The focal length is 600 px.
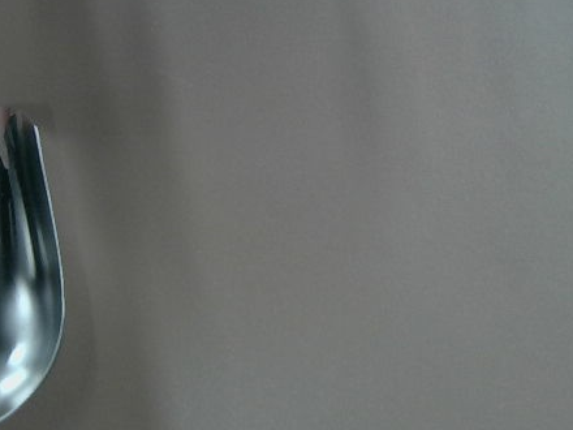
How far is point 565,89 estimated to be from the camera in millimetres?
306

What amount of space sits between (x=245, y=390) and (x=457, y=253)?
126mm

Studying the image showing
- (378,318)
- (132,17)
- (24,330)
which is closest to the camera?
(24,330)

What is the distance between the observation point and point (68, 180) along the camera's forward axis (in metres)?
0.289

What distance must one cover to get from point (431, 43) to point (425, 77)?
17 millimetres

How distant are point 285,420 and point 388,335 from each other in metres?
0.066

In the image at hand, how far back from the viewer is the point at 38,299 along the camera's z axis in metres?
0.265

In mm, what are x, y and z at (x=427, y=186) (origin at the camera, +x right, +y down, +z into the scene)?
(71, -14, 304)

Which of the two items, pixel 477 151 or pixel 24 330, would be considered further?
pixel 477 151

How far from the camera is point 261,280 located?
301 millimetres

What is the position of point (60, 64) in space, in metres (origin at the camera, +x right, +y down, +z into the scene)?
(-0.110, -0.073, 0.285)

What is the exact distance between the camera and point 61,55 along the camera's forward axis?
28.5 centimetres

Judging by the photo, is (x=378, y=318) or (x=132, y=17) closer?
(x=132, y=17)

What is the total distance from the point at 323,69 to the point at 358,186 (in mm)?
61

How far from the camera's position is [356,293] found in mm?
305

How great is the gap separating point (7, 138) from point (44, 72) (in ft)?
0.128

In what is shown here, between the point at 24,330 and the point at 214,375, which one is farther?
the point at 214,375

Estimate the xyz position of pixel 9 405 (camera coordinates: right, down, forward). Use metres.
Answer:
(-0.115, 0.079, 0.251)

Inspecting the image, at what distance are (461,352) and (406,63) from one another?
0.486 ft

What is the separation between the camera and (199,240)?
29.7cm

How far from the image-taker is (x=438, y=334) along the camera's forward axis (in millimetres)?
310

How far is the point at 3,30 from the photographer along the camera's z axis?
282 millimetres

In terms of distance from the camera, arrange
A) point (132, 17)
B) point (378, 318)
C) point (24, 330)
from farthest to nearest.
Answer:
point (378, 318) → point (132, 17) → point (24, 330)
